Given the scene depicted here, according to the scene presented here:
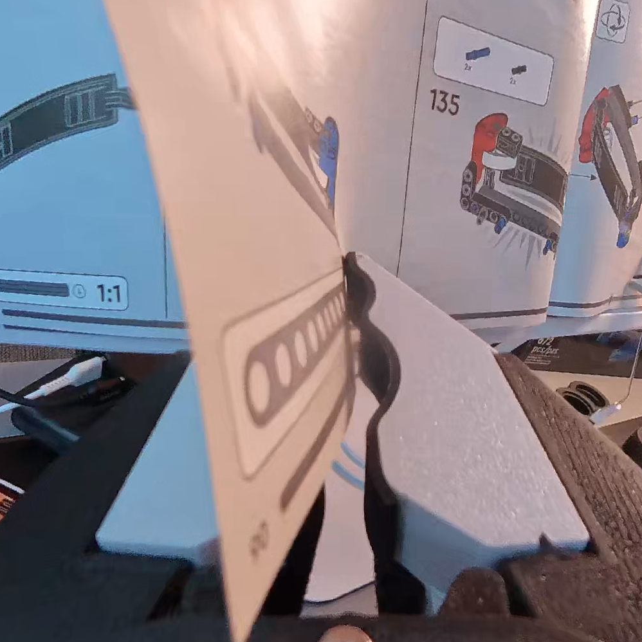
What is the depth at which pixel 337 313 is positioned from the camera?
4.31 inches

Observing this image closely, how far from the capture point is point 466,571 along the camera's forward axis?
6.2 cm

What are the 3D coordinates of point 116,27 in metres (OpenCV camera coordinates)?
(-0.018, -0.026, 0.047)

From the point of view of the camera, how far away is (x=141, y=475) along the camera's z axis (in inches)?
2.96

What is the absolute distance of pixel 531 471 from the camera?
0.073 m

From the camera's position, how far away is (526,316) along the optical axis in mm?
217

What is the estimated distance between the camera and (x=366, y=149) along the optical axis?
6.27 inches

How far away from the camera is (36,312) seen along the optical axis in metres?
0.146

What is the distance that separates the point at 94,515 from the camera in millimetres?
70

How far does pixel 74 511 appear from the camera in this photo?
2.78 inches
